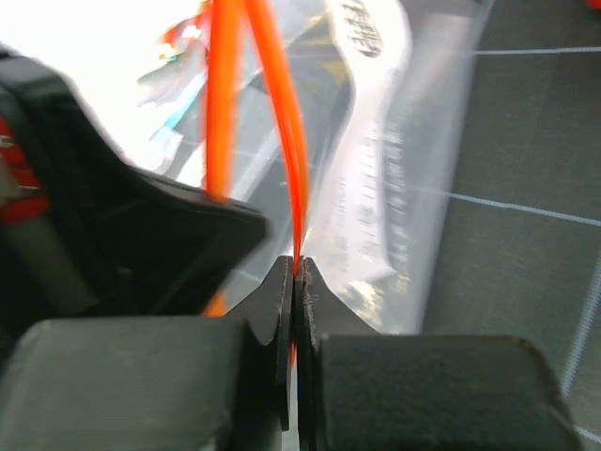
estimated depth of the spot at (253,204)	34 cm
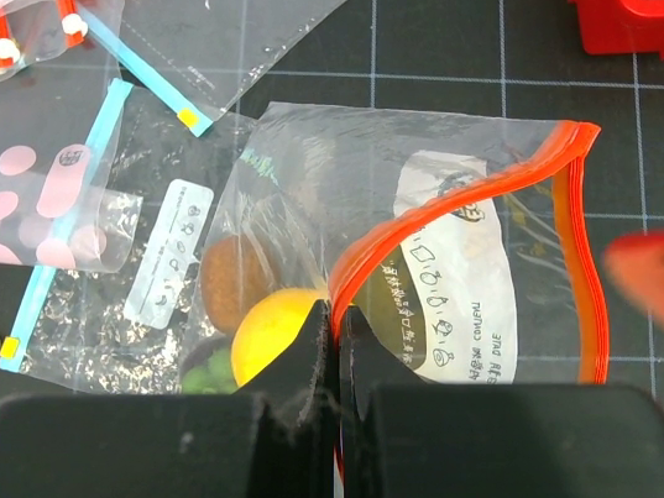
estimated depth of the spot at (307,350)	11 cm
